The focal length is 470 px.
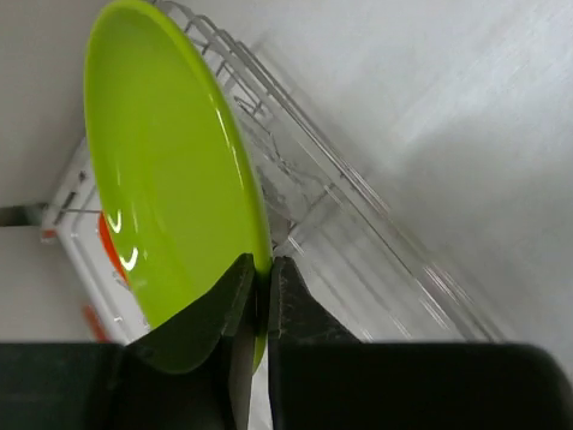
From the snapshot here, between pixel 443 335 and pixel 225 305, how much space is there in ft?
1.078

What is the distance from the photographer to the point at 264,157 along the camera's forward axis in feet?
1.550

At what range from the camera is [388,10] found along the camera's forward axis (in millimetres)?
386

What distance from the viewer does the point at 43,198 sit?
709mm

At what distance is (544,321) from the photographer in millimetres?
340

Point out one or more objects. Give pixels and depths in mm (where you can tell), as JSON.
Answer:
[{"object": "dish rack", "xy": [316, 185], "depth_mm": 442}, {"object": "lime green plate", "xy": [165, 172], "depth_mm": 206}, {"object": "orange plate", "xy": [108, 252]}]

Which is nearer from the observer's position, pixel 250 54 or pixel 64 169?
pixel 250 54

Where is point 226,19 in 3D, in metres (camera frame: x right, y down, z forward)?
(-0.063, -0.203, 0.489)

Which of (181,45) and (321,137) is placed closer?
(181,45)

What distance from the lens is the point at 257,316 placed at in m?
0.136

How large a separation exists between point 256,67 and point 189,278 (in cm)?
31.5

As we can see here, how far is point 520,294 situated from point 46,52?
1.746 ft

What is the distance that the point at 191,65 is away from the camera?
13.2cm

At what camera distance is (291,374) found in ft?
0.105

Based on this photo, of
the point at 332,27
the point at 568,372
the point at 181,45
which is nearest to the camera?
the point at 181,45

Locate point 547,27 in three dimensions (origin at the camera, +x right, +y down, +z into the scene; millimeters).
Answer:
(179, -129, 321)

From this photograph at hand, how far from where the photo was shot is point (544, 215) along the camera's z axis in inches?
13.14

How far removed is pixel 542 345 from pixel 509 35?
22.5 centimetres
